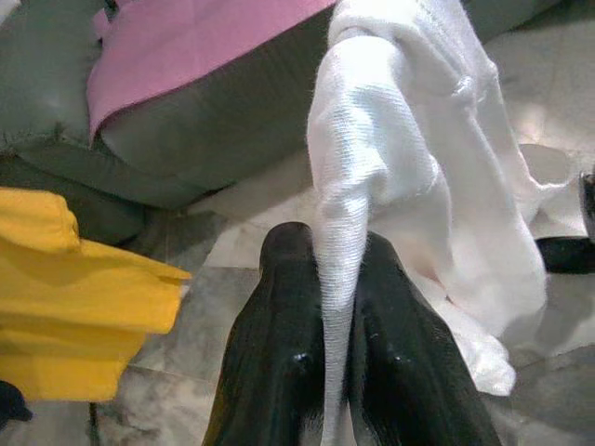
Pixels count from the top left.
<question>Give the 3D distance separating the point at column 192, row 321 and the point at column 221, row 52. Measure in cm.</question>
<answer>About 71.6 centimeters.</answer>
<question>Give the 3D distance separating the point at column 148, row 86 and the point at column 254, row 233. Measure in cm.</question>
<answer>About 47.0 centimeters.</answer>
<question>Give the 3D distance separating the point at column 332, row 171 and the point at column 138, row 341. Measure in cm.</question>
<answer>About 100.3 centimeters.</answer>
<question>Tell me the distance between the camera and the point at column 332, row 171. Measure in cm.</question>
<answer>6.8 centimeters, roughly.</answer>
